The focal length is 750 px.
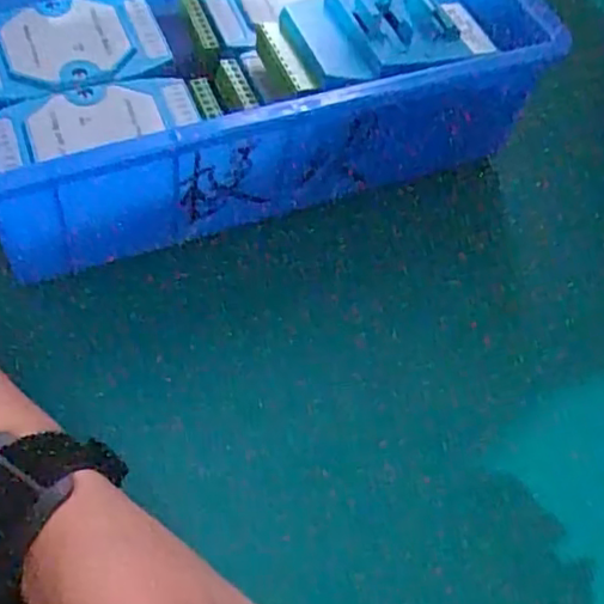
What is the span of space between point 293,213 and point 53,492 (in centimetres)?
19.7

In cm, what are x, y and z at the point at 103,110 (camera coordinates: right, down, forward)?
(-9.8, -9.4, 36.1)

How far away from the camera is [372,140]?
0.364m

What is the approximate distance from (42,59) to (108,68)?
0.036 meters

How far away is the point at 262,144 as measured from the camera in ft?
1.102

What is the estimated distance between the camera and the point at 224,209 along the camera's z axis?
0.371m

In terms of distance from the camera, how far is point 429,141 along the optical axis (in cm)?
37.6

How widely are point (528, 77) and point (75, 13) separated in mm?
237

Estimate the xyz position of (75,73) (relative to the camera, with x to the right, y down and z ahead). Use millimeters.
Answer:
(-117, -118, 379)

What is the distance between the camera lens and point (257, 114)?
0.316m

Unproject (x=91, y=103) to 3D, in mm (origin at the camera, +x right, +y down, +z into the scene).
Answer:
(-105, -99, 364)

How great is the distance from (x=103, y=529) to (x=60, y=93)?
0.228 m

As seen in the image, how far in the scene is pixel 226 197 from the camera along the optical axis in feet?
1.193

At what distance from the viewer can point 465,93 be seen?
356mm

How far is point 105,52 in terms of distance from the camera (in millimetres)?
391

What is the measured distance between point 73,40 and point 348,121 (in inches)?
6.28

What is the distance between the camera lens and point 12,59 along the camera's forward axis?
0.386 m
